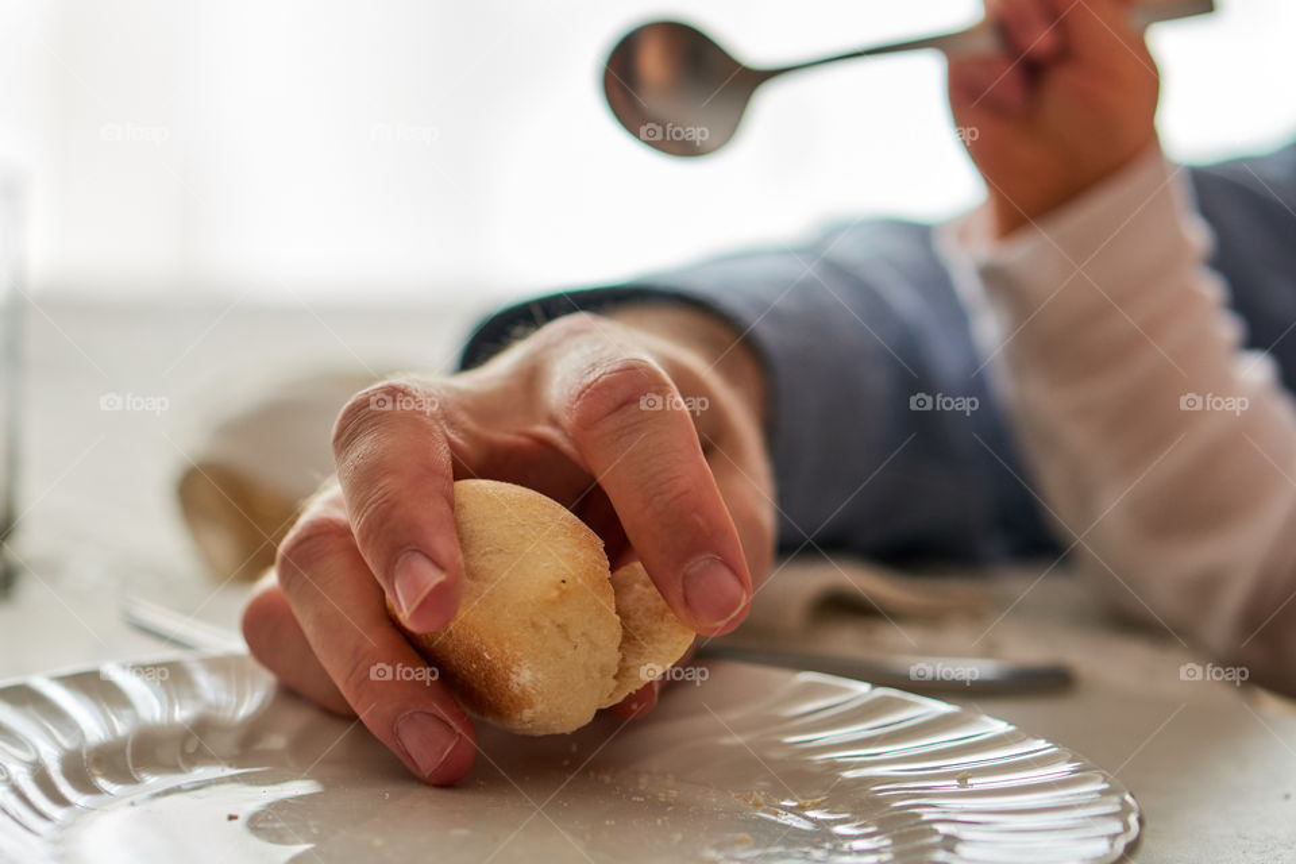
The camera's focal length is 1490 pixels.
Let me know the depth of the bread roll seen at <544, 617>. about 30.6 centimetres
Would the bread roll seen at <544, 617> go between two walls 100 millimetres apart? yes
